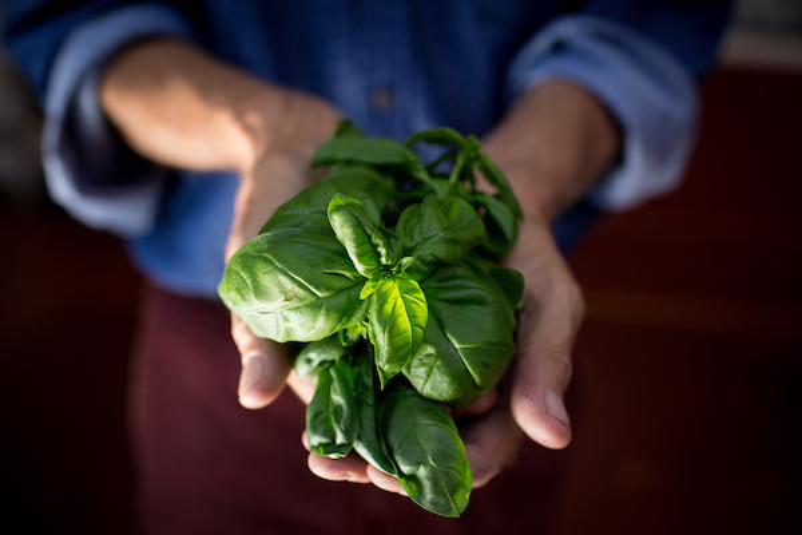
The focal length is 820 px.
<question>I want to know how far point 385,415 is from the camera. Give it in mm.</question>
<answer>About 396 millimetres.</answer>
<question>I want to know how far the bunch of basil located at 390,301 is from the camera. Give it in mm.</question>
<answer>About 366 millimetres.</answer>
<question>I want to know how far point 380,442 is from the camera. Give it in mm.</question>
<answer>About 392 millimetres.</answer>
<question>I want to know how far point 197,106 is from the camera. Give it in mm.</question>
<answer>About 545 millimetres.</answer>
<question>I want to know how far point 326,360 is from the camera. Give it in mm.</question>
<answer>About 403 millimetres.</answer>
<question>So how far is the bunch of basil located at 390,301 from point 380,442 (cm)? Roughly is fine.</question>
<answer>About 7 centimetres.</answer>
